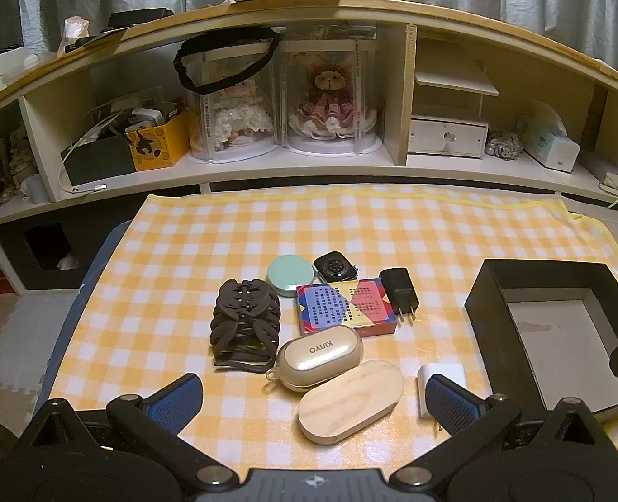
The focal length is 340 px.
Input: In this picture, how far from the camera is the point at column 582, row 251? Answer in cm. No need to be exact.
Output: 39
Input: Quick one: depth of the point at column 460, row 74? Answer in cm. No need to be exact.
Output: 51
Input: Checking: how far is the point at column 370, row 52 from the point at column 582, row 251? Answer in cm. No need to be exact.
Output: 46
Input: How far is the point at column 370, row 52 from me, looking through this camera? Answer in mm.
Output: 496
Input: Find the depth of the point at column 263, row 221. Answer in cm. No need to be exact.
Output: 43
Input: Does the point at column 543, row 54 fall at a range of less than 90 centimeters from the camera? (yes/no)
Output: Yes.
